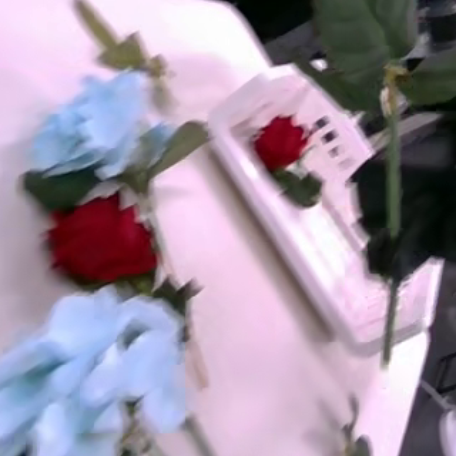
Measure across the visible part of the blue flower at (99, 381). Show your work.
Physical size ~ 11.4 cm
Opposite edges: (25, 453), (173, 311)
Apparent size = sqrt((173 - 25)**2 + (453 - 311)**2) = 205 px
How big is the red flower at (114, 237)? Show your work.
Physical size ~ 7.7 cm
Opposite edges: (51, 252), (149, 230)
Apparent size = sqrt((149 - 51)**2 + (252 - 230)**2) = 100 px
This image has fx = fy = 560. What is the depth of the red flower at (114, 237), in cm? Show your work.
Depth = focal length * physical size / apparent size = 560 * 7.7 / 100 = 43.1 cm
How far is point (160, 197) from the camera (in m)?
0.583
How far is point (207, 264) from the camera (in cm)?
59.1
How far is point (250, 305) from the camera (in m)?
0.617
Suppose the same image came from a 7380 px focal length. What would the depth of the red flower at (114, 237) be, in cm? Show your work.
Depth = focal length * physical size / apparent size = 7380 * 7.7 / 100 = 568.3 cm
